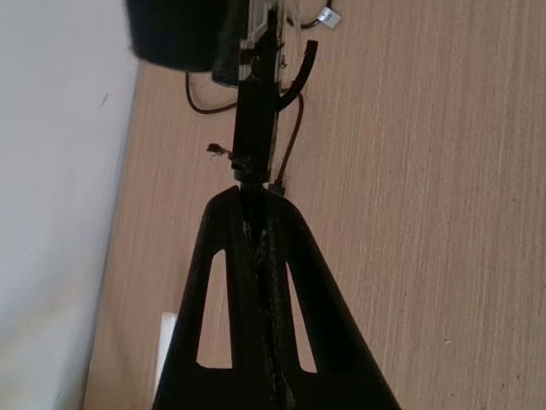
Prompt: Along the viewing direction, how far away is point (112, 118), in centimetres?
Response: Approx. 50.5cm

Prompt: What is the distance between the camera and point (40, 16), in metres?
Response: Approx. 0.450m

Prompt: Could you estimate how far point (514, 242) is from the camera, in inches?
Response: Approx. 12.0in

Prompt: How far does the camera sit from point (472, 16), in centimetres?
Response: Approx. 34.5cm

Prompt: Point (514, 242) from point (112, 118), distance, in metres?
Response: Approx. 0.361m

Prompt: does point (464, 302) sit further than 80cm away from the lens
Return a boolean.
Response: False

